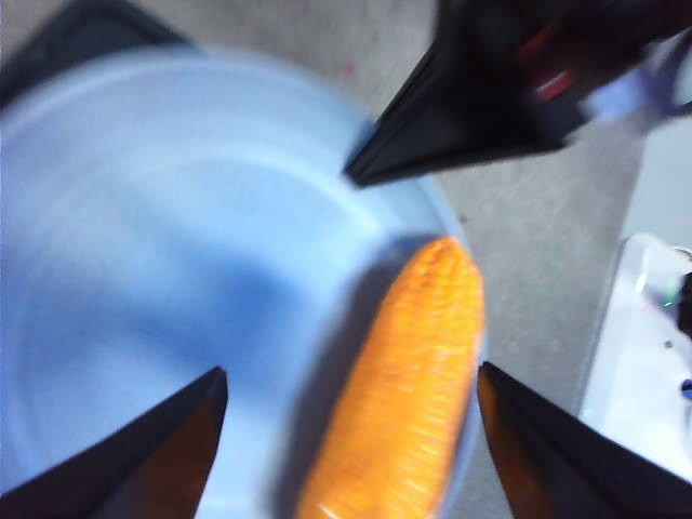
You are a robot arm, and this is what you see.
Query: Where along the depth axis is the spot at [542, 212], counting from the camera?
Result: 14.9 inches
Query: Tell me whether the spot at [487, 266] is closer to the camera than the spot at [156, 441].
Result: Nope
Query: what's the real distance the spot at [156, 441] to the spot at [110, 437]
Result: 0.3 inches
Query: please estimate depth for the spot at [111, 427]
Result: 7.7 inches
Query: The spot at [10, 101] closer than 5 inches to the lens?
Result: Nope
